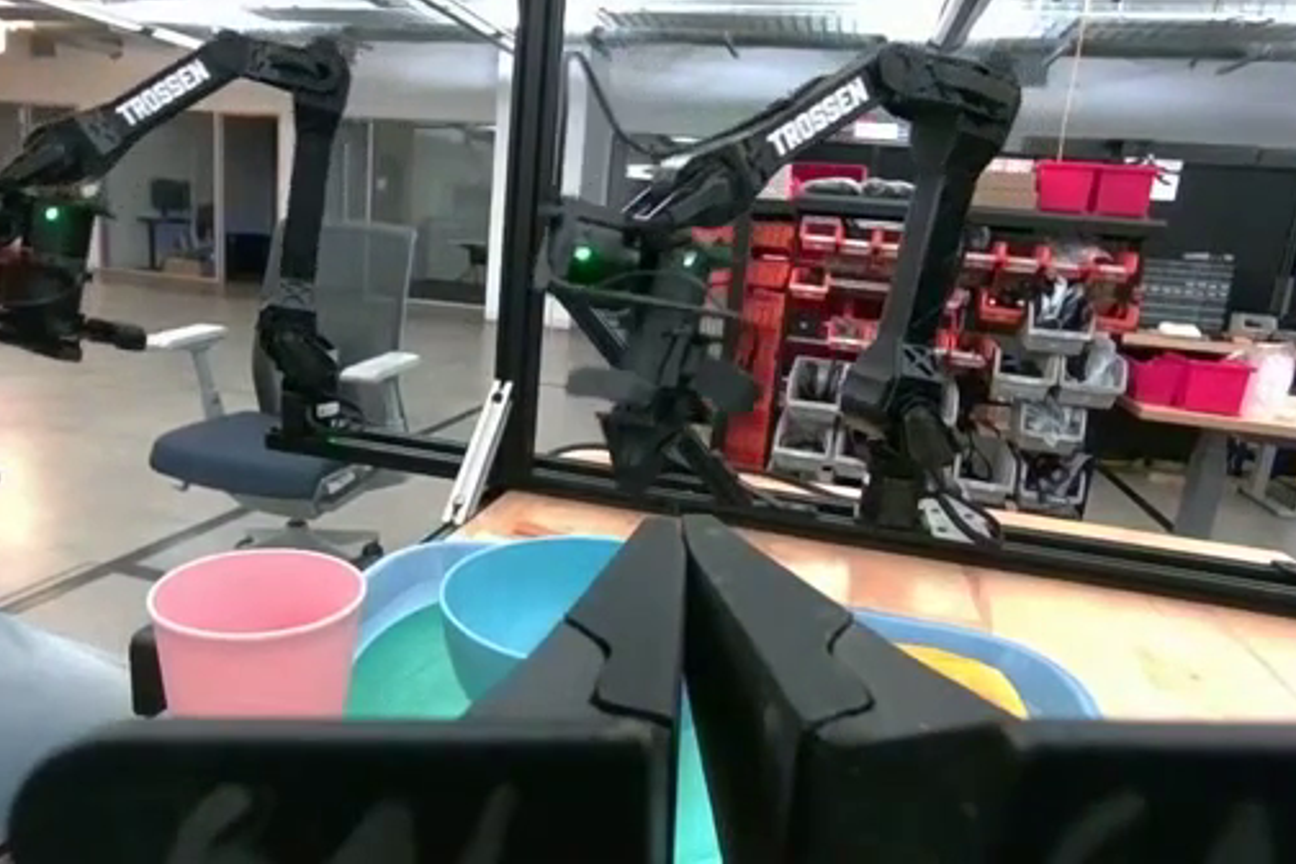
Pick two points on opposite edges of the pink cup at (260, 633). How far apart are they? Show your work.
Actual span: about 7.2 cm
Edges: (155, 633), (356, 633)
Span in the image = 356 - 155 = 201 px
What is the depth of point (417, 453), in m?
0.850
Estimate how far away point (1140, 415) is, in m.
1.926
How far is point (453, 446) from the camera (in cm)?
86.2
